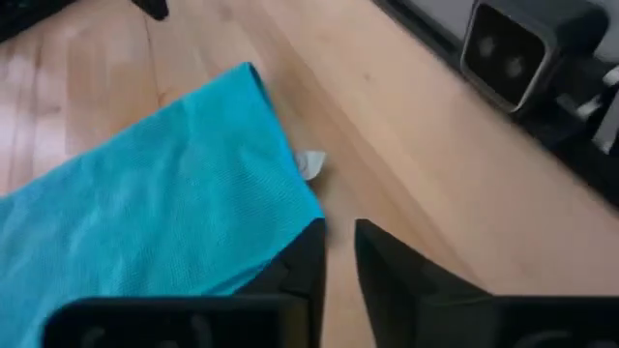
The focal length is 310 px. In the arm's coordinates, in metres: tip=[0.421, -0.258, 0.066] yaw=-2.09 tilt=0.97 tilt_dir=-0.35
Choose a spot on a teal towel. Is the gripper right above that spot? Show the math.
Teal towel: at (164, 216)
Spot straight below the gripper: (357, 272)
Error right in the image: about -0.115 m
Error up in the image: about 0.042 m
Image right, in the arm's axes = (cos(yaw), sin(yaw)) = (cos(-2.09), sin(-2.09)) = (-0.496, -0.868)
Image up, in the arm's axes = (-sin(yaw), cos(yaw)) = (0.868, -0.496)
Move = error right * image right + error up * image up = -0.115 * (-0.496, -0.868) + 0.042 * (0.868, -0.496) = (0.093, 0.079) m
New position = tip + move = (0.421, -0.258) + (0.093, 0.079) = (0.514, -0.179) m
Distance to move = sqrt(0.093^2 + 0.079^2) = 0.122 m
Lined up (within 0.02 m)? 0.122 >= 0.02, so no
